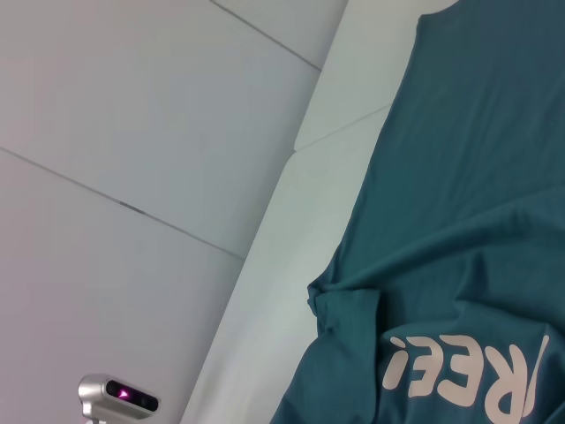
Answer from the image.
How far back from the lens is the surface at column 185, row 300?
0.95 meters
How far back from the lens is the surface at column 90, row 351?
0.88 meters
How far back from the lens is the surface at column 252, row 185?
1.00 meters
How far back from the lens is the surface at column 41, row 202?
0.86 meters
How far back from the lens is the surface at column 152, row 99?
0.94 meters
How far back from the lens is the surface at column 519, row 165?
0.42 meters
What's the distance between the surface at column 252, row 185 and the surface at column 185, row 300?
0.24 meters
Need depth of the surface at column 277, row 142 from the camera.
1.02 meters
